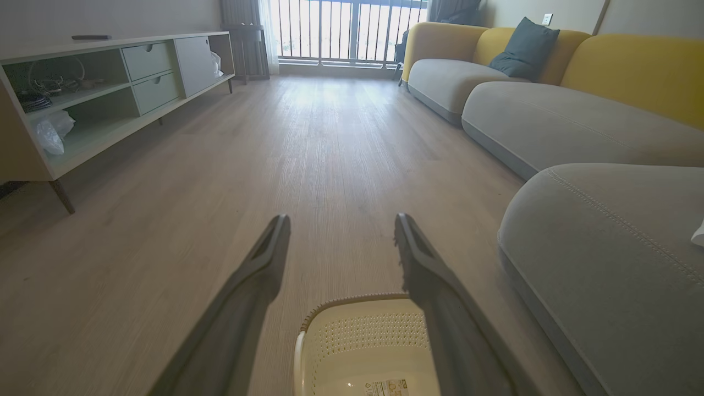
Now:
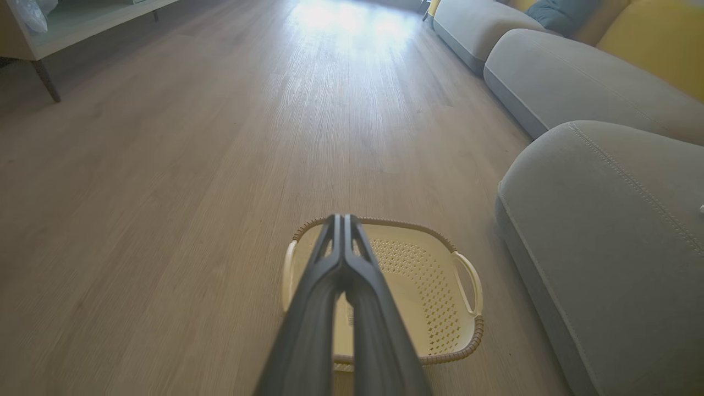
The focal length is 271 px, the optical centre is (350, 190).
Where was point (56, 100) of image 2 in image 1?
[70, 212]
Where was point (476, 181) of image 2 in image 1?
[476, 230]
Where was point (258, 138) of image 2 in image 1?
[260, 222]
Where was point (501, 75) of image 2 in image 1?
[479, 124]
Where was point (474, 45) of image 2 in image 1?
[448, 101]
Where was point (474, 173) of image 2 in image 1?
[473, 223]
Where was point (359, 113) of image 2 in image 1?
[353, 181]
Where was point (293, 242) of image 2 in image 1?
[302, 333]
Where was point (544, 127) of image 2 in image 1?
[530, 167]
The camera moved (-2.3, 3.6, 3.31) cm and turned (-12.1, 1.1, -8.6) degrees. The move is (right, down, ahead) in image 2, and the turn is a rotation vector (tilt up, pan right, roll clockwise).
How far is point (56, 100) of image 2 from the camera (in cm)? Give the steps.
Same point in image 1: (70, 212)
Lens distortion: too large to triangulate
Estimated depth ≈ 81.2 cm
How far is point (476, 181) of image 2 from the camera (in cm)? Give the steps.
Same point in image 1: (476, 230)
Lens distortion: small
Without the rotation = (476, 230) rotated by (12.1, -1.1, 8.6) degrees = (465, 190)
Disparity in x = 465 - 476 = -11 px
Pixels from centre = 465 - 350 = 115 px
Depth = (focal length · move right - pixels from centre · move ahead) / disparity = (271 · (-2.3) - 115 · 3.31) / (-11) = (-623.3 - 380.65) / (-11) = -1003.95 / (-11) = 91.3 cm
